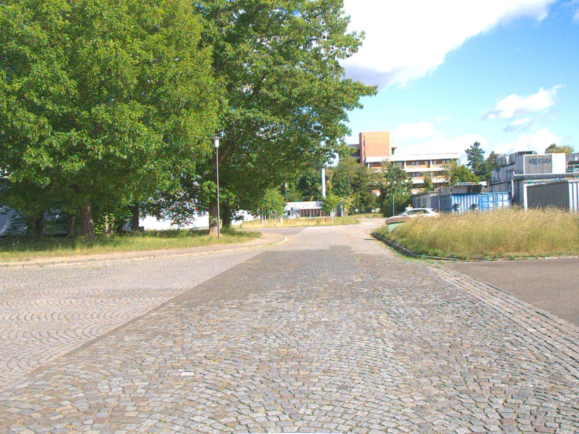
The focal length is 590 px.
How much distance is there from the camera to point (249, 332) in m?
7.58

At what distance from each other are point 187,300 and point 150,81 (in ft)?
55.4

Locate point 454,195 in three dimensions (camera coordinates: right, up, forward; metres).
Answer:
(14.05, 1.79, 51.22)

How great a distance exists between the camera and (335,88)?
32746mm

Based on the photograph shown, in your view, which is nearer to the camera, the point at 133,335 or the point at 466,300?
the point at 133,335

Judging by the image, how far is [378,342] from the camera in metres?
6.86

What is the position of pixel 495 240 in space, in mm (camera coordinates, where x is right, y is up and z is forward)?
(6456, -711, 18879)

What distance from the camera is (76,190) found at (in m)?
26.2

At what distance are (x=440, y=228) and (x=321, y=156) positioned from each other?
16617 mm

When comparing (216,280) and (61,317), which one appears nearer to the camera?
(61,317)

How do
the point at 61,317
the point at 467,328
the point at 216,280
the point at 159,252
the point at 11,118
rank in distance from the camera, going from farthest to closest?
the point at 159,252 > the point at 11,118 > the point at 216,280 > the point at 61,317 > the point at 467,328

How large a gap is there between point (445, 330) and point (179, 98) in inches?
666

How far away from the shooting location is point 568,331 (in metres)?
7.55

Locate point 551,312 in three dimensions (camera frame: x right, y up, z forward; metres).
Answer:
(3.80, -1.32, 8.74)

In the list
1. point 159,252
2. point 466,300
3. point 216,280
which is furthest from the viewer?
point 159,252

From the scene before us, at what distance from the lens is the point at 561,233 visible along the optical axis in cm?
1917

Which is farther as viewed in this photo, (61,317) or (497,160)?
(497,160)

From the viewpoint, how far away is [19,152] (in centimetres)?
2377

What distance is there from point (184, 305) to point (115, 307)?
1204 mm

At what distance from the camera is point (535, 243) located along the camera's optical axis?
721 inches

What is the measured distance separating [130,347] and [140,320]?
74.6 inches

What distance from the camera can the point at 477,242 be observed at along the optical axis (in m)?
19.3

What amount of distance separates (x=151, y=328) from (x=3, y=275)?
12194 mm
